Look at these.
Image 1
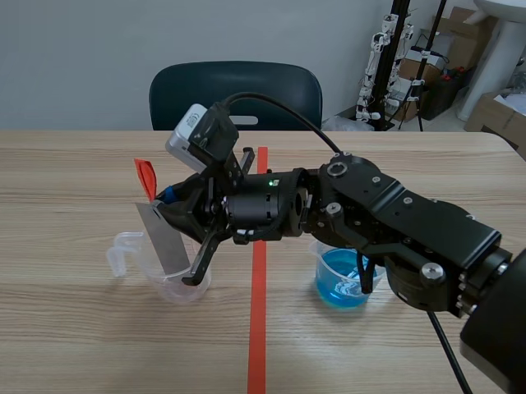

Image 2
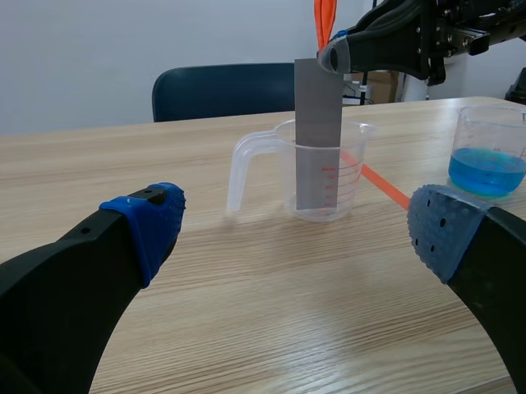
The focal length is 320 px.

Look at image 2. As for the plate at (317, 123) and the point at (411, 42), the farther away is the plate at (317, 123).
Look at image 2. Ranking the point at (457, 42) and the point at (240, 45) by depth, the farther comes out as the point at (240, 45).
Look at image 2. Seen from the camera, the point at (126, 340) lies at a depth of 20.8 cm.
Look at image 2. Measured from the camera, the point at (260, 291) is 24.7 cm away.
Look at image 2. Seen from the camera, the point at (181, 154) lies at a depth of 49.2 cm.
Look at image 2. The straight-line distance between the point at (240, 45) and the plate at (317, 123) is 96.5 cm.
